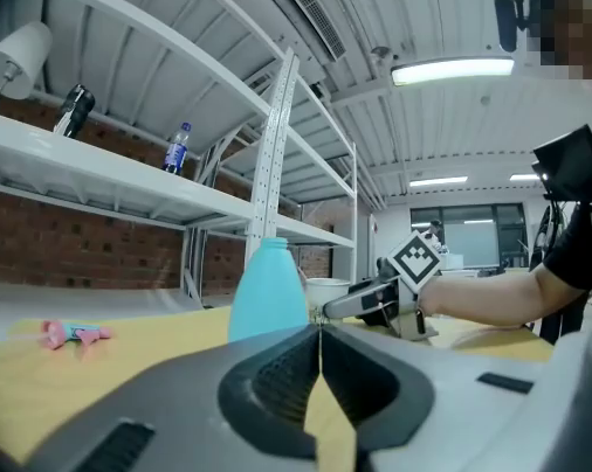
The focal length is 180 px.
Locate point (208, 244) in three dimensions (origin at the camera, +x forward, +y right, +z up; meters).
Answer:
(1.101, -0.560, -0.054)

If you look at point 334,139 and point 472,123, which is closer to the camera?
point 334,139

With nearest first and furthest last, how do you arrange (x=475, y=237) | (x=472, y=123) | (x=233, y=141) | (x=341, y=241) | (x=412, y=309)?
(x=412, y=309)
(x=341, y=241)
(x=233, y=141)
(x=472, y=123)
(x=475, y=237)

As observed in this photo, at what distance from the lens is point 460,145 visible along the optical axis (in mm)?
2088

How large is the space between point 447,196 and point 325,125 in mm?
4924

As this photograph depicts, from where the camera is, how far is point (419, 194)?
4.389 metres

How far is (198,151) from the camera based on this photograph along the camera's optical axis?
934 mm

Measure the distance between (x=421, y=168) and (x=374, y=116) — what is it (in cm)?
154.4

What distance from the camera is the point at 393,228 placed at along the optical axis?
187.72 inches

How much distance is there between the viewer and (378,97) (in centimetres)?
174.4

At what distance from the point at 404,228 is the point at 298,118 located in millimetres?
4738

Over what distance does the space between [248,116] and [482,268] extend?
5.742 meters

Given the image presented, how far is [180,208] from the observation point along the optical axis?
0.600m

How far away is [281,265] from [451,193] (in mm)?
5867

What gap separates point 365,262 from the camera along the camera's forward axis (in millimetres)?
2112

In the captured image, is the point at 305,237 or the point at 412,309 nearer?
the point at 412,309

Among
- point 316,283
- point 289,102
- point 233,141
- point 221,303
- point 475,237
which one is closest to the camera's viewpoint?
point 316,283

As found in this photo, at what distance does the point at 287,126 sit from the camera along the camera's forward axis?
72.5 cm

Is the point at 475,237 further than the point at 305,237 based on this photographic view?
Yes

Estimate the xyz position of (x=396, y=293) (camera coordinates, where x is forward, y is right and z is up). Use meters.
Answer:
(0.222, 0.143, -0.085)

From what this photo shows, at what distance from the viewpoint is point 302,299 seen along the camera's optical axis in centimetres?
16.0

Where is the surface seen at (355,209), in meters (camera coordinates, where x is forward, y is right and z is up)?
(1.426, 0.496, 0.227)

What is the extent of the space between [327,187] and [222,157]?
0.812 meters
